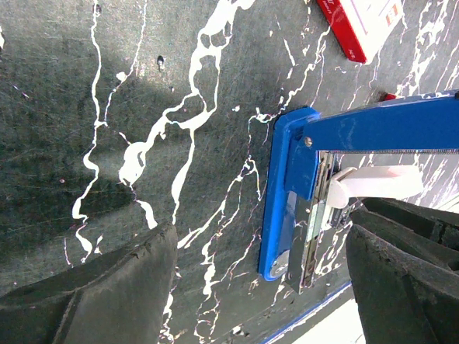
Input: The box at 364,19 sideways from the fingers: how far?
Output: It's 5.5 centimeters to the right.
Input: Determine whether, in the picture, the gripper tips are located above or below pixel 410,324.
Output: The gripper tips appear above pixel 410,324 in the picture.
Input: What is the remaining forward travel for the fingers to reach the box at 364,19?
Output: Close to 10.3 centimeters.
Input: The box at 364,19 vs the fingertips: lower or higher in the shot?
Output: The box at 364,19 is higher in the shot.
